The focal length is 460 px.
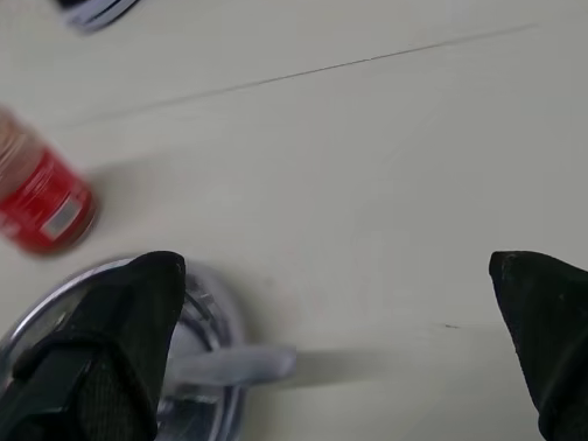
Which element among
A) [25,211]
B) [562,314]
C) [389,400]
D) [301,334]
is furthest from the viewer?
[25,211]

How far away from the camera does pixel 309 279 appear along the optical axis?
0.718ft

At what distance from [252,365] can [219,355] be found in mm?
14

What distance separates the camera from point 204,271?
243 millimetres

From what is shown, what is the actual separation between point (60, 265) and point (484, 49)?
29.5 centimetres

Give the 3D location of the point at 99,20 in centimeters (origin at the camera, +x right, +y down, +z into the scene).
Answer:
(-19.3, -19.9, 45.5)

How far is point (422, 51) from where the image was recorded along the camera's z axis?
0.295 meters

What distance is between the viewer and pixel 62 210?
0.276 meters

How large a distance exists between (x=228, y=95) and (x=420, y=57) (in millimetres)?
136

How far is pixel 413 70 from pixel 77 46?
365 mm

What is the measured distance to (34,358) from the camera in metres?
0.063

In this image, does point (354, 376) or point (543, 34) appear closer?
point (354, 376)

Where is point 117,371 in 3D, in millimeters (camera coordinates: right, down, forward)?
(-26, 22, 66)

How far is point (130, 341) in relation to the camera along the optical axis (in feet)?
0.226

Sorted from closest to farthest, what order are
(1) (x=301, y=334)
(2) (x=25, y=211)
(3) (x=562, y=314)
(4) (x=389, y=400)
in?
(3) (x=562, y=314), (4) (x=389, y=400), (1) (x=301, y=334), (2) (x=25, y=211)

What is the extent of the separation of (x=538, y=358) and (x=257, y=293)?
155mm

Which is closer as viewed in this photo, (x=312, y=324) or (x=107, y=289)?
(x=107, y=289)

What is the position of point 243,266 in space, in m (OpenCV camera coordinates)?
(-0.026, 0.024, 0.236)

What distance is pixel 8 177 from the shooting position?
249mm

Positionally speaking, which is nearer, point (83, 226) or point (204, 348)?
point (204, 348)

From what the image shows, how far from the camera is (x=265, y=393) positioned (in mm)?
188

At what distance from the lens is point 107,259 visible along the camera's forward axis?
0.906ft

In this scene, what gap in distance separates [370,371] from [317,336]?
0.028 meters
